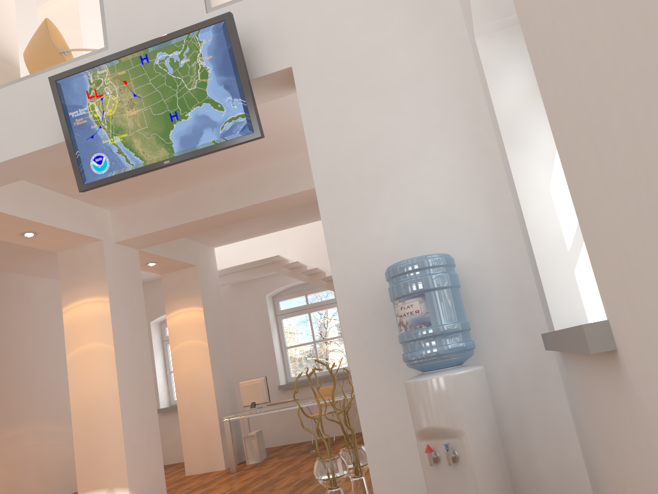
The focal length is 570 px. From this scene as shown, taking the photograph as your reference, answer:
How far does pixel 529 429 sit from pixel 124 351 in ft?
16.0

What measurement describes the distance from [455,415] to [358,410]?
0.73 meters

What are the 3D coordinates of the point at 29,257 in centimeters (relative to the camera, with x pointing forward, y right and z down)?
(807, -424, 15)

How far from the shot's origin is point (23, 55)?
443 centimetres

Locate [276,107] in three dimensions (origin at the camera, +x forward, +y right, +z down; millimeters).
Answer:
(5122, -471, -1250)

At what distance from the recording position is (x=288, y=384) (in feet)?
32.6

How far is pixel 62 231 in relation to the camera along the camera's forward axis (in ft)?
19.9

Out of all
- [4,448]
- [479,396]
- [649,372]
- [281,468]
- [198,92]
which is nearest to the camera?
[649,372]

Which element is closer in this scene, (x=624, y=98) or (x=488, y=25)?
(x=624, y=98)

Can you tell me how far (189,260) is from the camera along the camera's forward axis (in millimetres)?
8536

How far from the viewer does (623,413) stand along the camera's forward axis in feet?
5.34

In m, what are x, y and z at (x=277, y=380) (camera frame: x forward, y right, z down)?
(10.07, -0.90, 2.36)

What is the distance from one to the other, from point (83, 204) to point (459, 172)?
468 cm

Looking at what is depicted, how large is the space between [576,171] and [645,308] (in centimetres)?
44

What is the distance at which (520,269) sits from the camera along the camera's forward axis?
10.4 feet

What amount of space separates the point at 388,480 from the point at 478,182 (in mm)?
1758

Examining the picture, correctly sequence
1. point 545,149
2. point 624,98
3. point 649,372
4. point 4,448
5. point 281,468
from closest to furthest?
1. point 624,98
2. point 649,372
3. point 545,149
4. point 281,468
5. point 4,448

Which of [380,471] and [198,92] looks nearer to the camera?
[380,471]

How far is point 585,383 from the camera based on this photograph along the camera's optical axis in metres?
2.22

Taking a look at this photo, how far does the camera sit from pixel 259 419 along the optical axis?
10041 millimetres

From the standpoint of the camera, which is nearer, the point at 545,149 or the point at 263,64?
the point at 545,149

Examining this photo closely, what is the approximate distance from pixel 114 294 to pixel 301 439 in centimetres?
468

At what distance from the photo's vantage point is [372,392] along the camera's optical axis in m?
3.26
